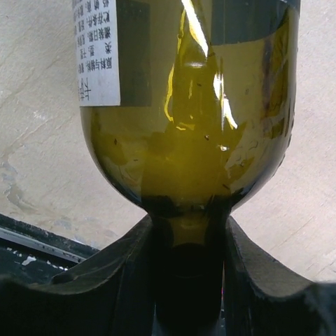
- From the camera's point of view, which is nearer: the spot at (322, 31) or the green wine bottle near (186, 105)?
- Going with the green wine bottle near (186, 105).
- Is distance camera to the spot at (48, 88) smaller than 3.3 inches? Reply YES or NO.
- NO.
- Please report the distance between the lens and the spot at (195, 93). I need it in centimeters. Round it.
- Looks like 9 centimeters.
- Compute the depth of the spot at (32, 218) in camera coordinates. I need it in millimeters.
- Roughly 241 millimeters from the viewpoint.
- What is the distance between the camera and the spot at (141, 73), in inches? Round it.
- I'd estimate 4 inches.
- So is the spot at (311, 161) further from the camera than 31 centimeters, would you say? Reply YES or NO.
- NO.
